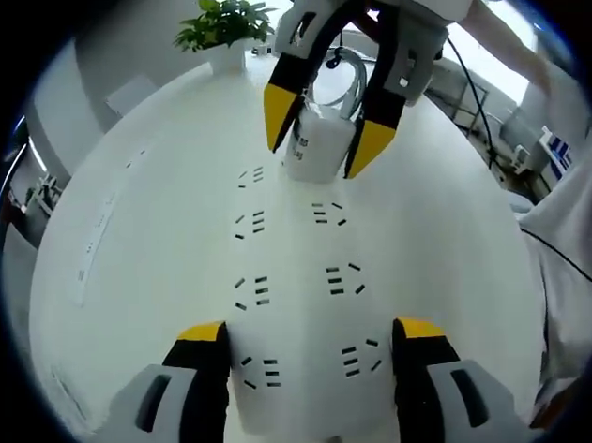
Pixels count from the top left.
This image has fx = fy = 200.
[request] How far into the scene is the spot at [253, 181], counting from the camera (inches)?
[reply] 5.7 inches
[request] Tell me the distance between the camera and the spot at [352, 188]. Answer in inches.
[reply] 6.9 inches
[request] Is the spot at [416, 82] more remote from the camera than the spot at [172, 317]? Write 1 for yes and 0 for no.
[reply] 0
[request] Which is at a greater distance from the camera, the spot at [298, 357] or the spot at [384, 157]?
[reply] The spot at [384, 157]
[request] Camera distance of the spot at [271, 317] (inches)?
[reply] 3.6 inches
